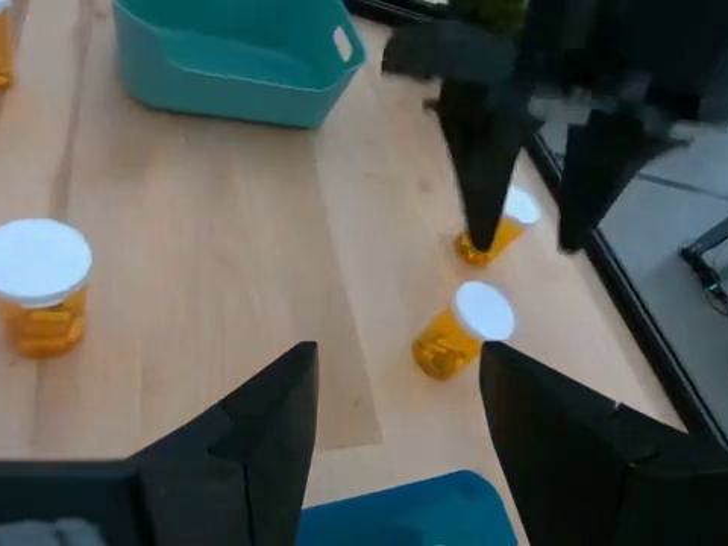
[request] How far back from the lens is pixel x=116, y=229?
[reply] 0.315 meters
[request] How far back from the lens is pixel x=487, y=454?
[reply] 0.331 meters
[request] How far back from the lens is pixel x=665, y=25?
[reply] 0.185 meters
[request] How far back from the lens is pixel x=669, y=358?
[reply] 0.457 meters
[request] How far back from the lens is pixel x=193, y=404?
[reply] 0.271 meters
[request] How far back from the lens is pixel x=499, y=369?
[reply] 0.095 meters
